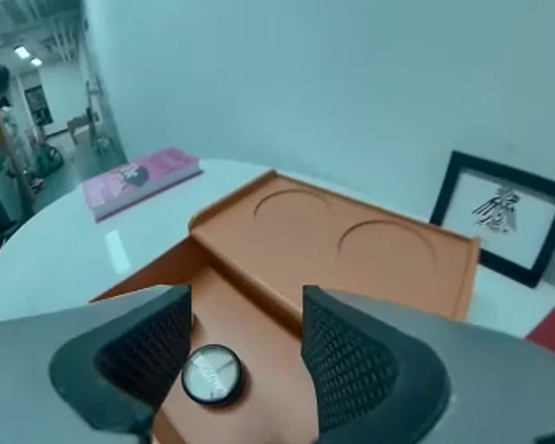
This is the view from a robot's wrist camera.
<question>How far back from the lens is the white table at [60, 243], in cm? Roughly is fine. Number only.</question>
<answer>34</answer>
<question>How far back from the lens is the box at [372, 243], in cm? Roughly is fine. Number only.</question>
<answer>22</answer>
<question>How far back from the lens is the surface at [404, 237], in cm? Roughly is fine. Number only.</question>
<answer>22</answer>
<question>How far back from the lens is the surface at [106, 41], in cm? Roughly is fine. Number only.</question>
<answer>123</answer>
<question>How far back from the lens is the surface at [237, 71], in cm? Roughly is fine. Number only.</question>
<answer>47</answer>
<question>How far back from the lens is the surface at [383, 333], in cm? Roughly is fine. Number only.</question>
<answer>8</answer>
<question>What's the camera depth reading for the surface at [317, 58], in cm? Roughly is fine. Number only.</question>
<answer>33</answer>
